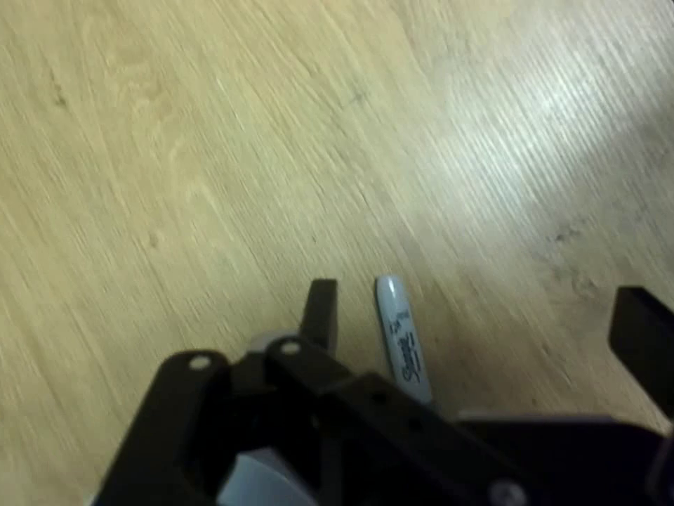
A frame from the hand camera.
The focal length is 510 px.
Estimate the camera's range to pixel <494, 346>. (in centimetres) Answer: 33.2 centimetres
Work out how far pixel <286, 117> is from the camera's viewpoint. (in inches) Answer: 14.0 inches
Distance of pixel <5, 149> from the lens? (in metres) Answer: 0.396 metres
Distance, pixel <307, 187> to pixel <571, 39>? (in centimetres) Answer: 19.6 centimetres
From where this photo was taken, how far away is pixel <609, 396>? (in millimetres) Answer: 319 millimetres
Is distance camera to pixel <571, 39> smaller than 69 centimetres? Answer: yes
